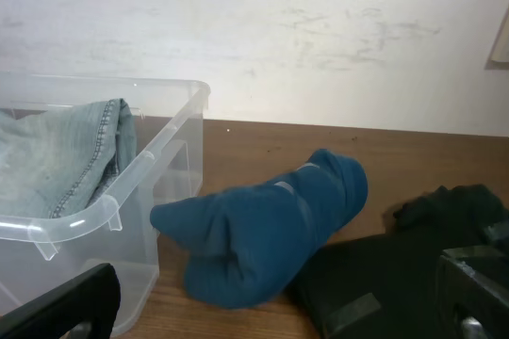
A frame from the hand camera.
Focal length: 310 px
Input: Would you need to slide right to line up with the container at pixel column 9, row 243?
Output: nope
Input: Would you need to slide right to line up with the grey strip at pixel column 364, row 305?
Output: yep
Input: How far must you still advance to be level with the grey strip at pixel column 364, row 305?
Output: 8.4 centimetres
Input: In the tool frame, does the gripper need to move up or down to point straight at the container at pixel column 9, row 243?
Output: down
